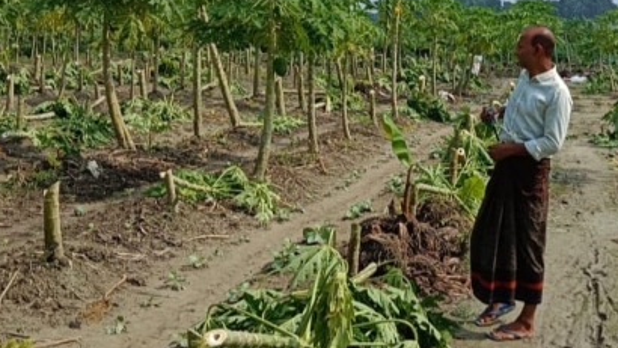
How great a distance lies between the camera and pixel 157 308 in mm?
7846

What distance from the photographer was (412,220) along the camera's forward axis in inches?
338

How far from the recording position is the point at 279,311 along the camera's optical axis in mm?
5717

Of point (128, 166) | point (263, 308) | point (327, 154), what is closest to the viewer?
point (263, 308)

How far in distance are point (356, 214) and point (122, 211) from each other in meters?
2.79

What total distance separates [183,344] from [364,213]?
16.9 ft

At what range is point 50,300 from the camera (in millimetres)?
7647

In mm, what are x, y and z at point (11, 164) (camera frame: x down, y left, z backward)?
(-125, 4508, -14646)

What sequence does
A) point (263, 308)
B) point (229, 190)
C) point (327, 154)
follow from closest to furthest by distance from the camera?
point (263, 308)
point (229, 190)
point (327, 154)

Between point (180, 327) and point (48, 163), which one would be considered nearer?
point (180, 327)

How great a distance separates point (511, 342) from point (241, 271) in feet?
10.6

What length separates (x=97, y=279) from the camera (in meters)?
8.27

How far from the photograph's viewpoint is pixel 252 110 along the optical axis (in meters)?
23.6

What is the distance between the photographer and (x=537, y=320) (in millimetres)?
7182

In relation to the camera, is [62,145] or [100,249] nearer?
[100,249]

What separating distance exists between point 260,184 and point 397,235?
3.72 metres

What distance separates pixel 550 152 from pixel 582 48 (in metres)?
45.2

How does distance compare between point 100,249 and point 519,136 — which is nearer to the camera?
point 519,136

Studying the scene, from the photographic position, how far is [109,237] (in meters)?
9.42

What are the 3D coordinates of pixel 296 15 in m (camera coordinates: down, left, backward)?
(-1.93, 0.14, -11.33)

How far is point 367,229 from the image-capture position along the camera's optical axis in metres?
8.56

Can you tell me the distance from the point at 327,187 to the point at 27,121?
27.4 feet

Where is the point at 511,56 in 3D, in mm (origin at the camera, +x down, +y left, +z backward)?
(-6527, -11195, -49851)
